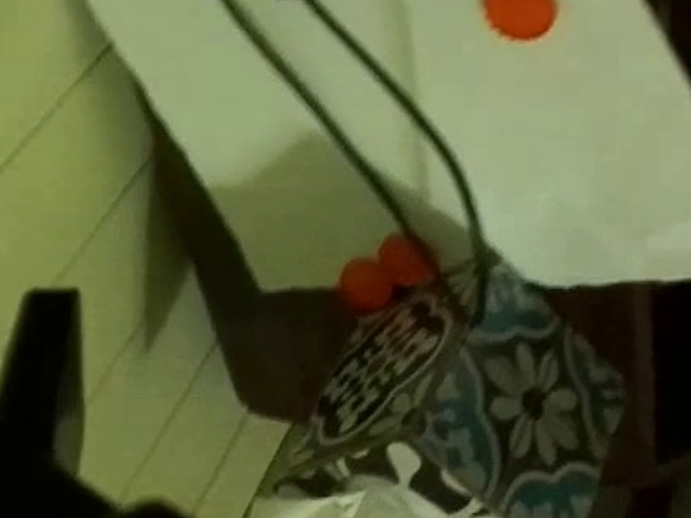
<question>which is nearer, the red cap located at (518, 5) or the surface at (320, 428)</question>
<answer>That's the red cap located at (518, 5).</answer>
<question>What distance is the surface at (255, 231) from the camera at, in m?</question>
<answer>It's 0.703 m away.</answer>
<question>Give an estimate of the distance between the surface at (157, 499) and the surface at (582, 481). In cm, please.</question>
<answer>Around 28.8 cm.</answer>
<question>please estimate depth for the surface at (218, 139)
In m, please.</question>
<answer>Depth: 0.667 m.</answer>
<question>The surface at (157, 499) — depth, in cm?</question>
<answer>The surface at (157, 499) sits about 77.7 cm away.</answer>
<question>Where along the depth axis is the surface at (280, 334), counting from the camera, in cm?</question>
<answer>76.1 cm from the camera.</answer>
